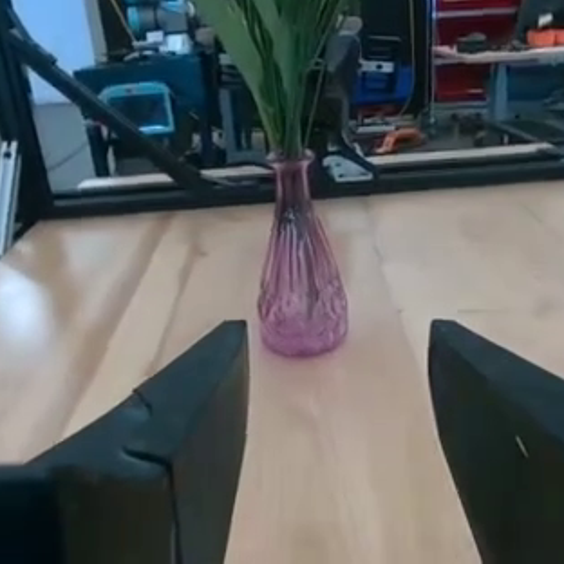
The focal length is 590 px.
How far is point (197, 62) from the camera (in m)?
2.56
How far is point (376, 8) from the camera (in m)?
3.94
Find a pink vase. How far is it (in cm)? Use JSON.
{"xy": [302, 286], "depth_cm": 42.6}
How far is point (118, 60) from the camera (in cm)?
268.4
